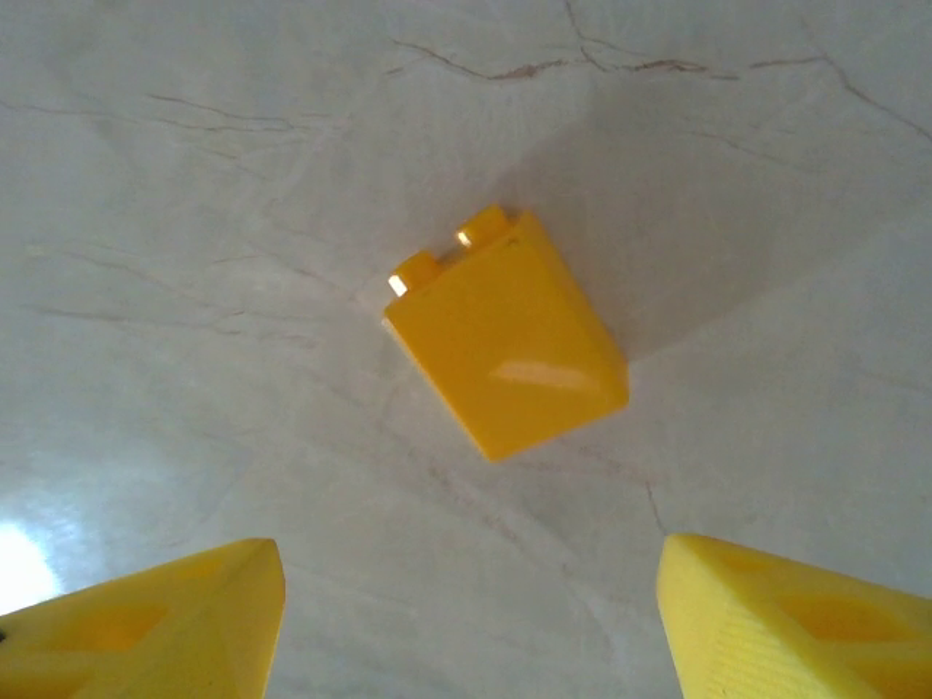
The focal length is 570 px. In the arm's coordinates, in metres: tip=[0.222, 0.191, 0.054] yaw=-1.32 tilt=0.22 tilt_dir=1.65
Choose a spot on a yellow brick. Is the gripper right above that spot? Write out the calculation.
Yellow brick: pixel (503, 342)
Going straight down, the gripper lands at: (496, 469)
Error right in the picture ≈ 0.001 m
Error up in the picture ≈ 0.029 m
Picture right, in the arm's axes = (cos(yaw), sin(yaw)) = (cos(-1.32), sin(-1.32)) = (0.248, -0.969)
Picture up, in the arm's axes = (-sin(yaw), cos(yaw)) = (0.969, 0.248)
Move = error right × picture right + error up × picture up = 0.001 × (0.248, -0.969) + 0.029 × (0.969, 0.248) = (0.028, 0.006) m
New position = tip + move = (0.222, 0.191) + (0.028, 0.006) = (0.250, 0.197) m
Distance to move = √(0.028² + 0.006²) = 0.029 m
Lined up (within 0.02 m)? 0.029 ≥ 0.02, so no
